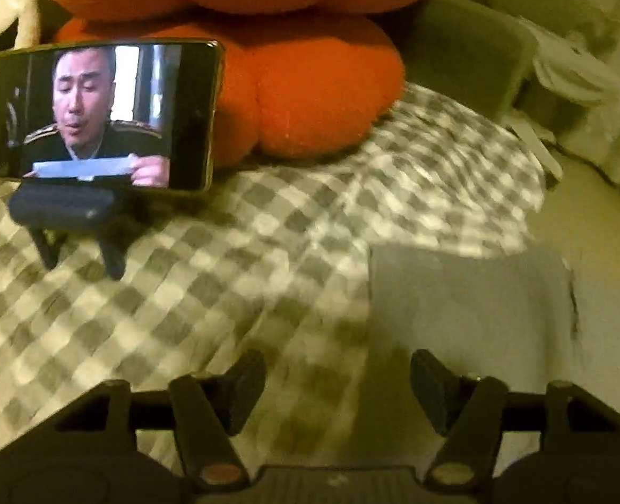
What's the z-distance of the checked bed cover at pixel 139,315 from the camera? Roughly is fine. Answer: 8 in
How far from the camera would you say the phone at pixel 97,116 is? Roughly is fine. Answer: 7 in
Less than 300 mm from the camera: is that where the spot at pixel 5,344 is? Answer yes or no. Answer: Yes
